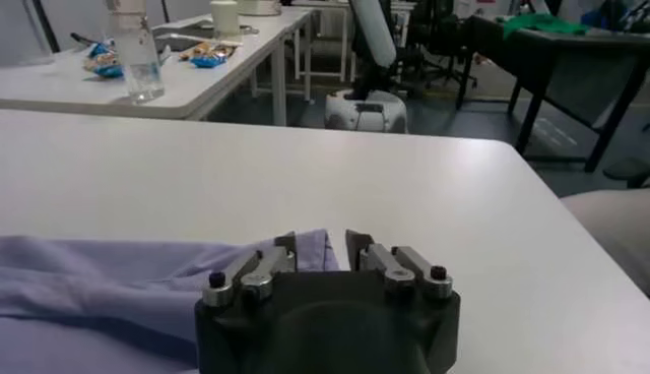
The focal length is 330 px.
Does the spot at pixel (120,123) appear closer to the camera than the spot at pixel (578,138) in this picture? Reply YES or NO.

YES

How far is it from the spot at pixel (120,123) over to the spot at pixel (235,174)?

27.4 cm

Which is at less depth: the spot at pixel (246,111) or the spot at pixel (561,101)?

the spot at pixel (561,101)

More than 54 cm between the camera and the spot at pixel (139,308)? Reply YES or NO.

NO

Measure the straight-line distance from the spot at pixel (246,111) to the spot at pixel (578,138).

270.4 cm

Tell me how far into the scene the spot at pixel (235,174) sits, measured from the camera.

43.0 cm

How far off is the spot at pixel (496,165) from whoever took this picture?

48.0 cm

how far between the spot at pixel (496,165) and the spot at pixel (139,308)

46.5 cm

